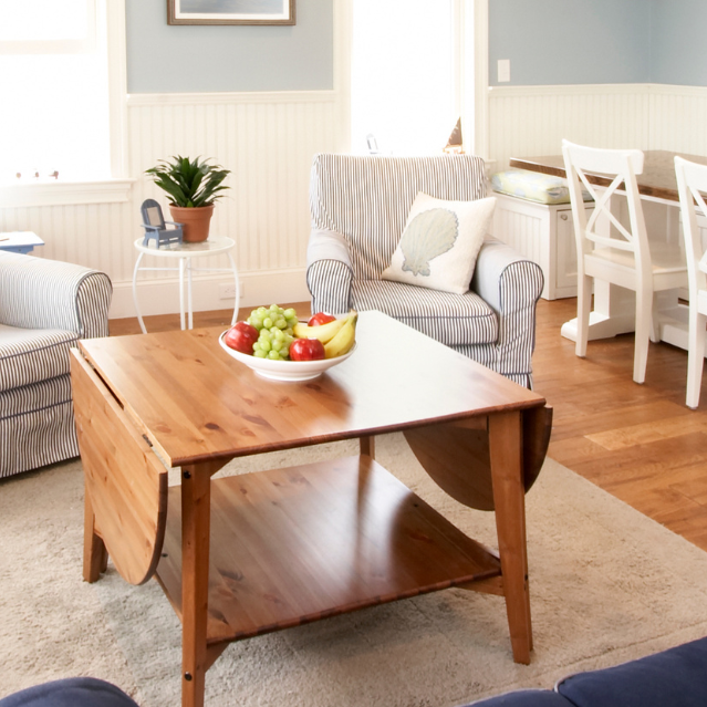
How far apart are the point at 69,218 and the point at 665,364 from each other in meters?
2.69

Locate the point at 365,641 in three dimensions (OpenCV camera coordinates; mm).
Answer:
(24, 628, 2406)

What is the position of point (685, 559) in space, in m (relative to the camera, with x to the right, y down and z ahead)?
(0.83, 0.51, 2.79)

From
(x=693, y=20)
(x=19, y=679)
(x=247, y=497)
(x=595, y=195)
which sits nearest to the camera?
(x=19, y=679)

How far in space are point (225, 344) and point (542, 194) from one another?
10.0ft

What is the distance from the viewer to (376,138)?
216 inches

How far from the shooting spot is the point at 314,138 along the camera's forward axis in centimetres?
524

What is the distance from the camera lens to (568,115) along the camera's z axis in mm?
5909

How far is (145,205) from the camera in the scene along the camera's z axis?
394 cm

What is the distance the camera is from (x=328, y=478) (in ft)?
9.05

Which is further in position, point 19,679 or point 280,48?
point 280,48

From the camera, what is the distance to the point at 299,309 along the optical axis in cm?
519

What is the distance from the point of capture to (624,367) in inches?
174

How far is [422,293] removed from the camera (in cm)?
366

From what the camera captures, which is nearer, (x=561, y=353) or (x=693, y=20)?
(x=561, y=353)

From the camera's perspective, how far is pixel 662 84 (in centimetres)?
602

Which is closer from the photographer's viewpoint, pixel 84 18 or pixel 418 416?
pixel 418 416

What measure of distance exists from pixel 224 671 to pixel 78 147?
319 centimetres

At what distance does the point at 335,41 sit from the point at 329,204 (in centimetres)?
156

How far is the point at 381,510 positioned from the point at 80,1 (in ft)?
10.5

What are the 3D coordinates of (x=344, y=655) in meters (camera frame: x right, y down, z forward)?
(-0.02, 0.64, 2.35)

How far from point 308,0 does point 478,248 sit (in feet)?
6.56

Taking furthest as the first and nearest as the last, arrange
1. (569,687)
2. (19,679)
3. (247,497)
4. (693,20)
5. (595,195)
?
1. (693,20)
2. (595,195)
3. (247,497)
4. (19,679)
5. (569,687)
